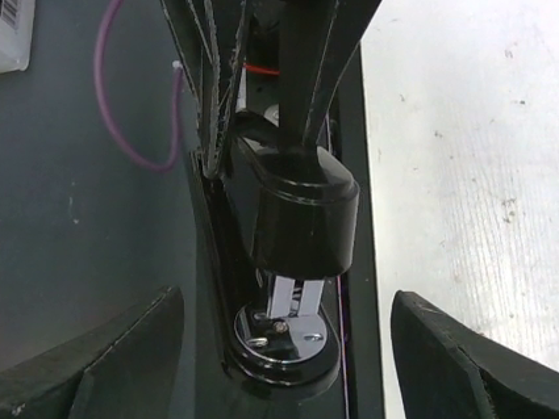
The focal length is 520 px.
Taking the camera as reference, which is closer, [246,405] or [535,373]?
[535,373]

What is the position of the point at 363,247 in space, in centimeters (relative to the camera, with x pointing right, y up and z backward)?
(7.6, -3.5, -46.4)

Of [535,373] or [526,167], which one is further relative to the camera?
[526,167]

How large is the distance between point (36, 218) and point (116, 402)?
0.52m

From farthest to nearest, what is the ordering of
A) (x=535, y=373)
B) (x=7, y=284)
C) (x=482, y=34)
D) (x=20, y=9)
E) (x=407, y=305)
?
(x=20, y=9), (x=7, y=284), (x=482, y=34), (x=407, y=305), (x=535, y=373)

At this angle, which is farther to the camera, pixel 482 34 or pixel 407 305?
pixel 482 34

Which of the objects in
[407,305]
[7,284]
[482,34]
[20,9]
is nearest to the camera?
[407,305]

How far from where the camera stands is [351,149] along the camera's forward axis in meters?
0.50

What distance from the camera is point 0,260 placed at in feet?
1.82

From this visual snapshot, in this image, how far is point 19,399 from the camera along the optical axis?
7.0 centimetres

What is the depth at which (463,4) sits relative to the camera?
0.52 metres

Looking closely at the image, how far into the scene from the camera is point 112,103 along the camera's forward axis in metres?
0.59

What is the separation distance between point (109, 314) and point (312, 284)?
405mm

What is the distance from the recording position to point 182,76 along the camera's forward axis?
1.881 ft

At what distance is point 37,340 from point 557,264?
48.5 centimetres

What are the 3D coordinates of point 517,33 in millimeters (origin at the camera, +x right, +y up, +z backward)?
(226, 167, -491)

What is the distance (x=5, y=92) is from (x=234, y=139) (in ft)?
1.85

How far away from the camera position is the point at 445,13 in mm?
518

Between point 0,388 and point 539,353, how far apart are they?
0.41m

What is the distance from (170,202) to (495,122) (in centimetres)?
31.9

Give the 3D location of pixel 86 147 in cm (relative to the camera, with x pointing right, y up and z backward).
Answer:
(-21.0, 6.7, -57.4)

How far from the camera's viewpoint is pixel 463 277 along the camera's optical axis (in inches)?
16.87

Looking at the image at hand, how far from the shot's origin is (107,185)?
21.69 inches
